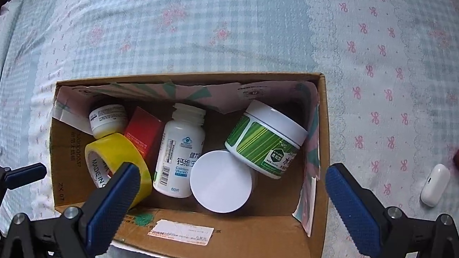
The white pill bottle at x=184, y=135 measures 4.6 cm across.
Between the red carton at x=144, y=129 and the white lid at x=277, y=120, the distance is 15.6 cm.
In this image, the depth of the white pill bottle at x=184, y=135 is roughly 23.2 cm.
